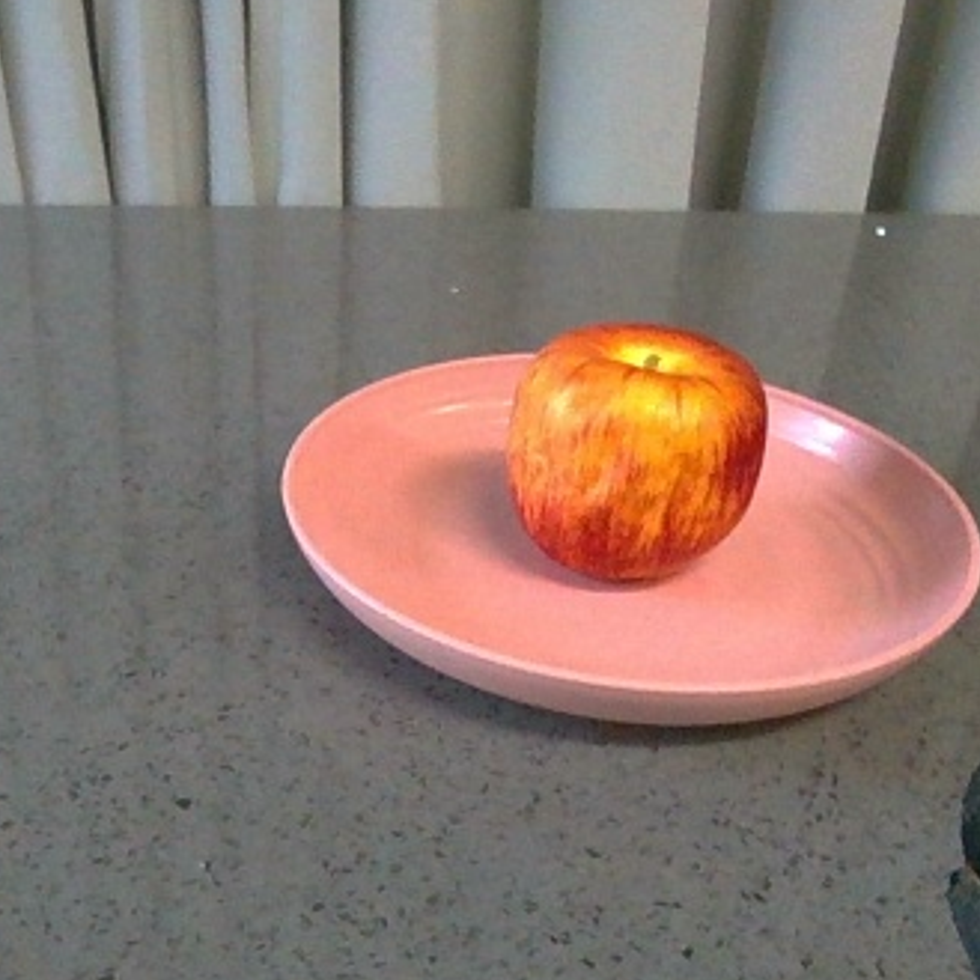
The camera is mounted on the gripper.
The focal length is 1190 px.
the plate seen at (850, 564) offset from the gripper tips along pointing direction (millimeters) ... 213
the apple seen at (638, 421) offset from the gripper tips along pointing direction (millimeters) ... 196
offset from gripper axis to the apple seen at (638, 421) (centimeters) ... right by 6.8, down by 5.7
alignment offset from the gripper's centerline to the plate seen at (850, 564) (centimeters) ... right by 14.0, down by 11.0
